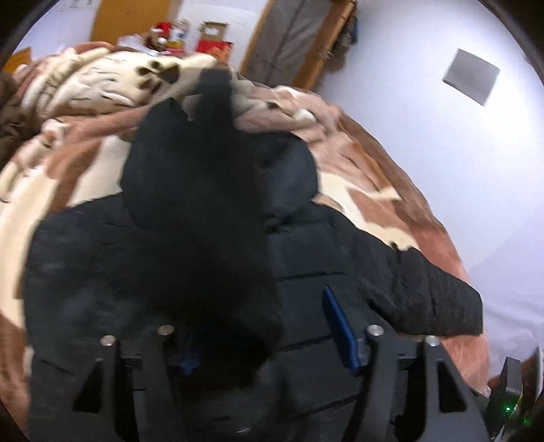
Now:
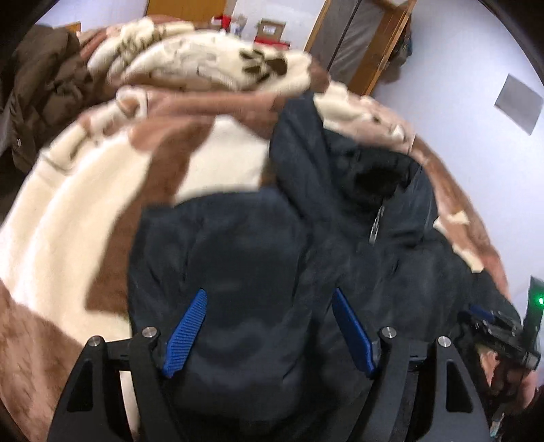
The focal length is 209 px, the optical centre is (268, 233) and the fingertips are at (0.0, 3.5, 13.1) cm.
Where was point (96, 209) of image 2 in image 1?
[21, 228]
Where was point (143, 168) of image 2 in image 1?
[49, 193]
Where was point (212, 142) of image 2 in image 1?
[99, 162]
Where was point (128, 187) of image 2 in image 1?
[39, 210]
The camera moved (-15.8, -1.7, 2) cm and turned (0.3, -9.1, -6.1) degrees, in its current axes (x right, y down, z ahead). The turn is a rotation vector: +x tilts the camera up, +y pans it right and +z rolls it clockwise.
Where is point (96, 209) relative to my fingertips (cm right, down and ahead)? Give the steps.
Same point in image 1: (21, 228)
Lens distortion: too large to triangulate
Estimated depth: about 18.1 cm
Right of the camera: about -20.1 cm
Down from the camera: about -2.8 cm
From the fingertips = (right, down, depth) - fingertips = (-20.1, -2.8, 18.1) - (0.0, 3.5, 13.1) = (-20.1, -6.3, 5.0) cm
Between the fingers? no
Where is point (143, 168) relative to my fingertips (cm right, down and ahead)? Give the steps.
Same point in image 1: (49, 193)
Lens distortion: too large to triangulate
Estimated depth: about 23.3 cm
Right of the camera: about -16.7 cm
Down from the camera: about -8.7 cm
From the fingertips = (right, down, depth) - fingertips = (-16.7, -8.7, 23.3) - (0.0, 3.5, 13.1) = (-16.7, -12.2, 10.2) cm
Between the fingers? no
